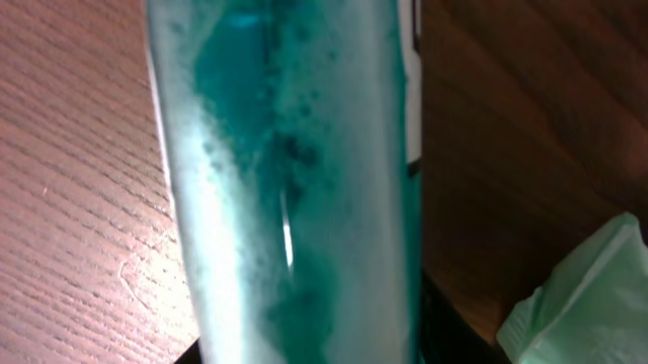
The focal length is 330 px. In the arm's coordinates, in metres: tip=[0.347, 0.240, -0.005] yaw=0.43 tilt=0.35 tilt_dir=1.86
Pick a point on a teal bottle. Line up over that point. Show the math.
Teal bottle: pixel (294, 202)
Spot straight below the gripper: (320, 292)
Error right in the image: about -0.007 m
Error up in the image: about 0.034 m
Image right, in the arm's axes = (cos(yaw), sin(yaw)) = (cos(0.43), sin(0.43)) = (0.909, 0.417)
Image up, in the arm's axes = (-sin(yaw), cos(yaw)) = (-0.417, 0.909)
Move = error right * image right + error up * image up = -0.007 * (0.909, 0.417) + 0.034 * (-0.417, 0.909) = (-0.021, 0.028) m
Goal = tip + move = (0.347, 0.240) + (-0.021, 0.028) = (0.326, 0.268) m
Distance to move = sqrt((-0.021)^2 + 0.028^2) = 0.035 m
Lined up before moving (within 0.02 m)? 0.035 >= 0.02, so no
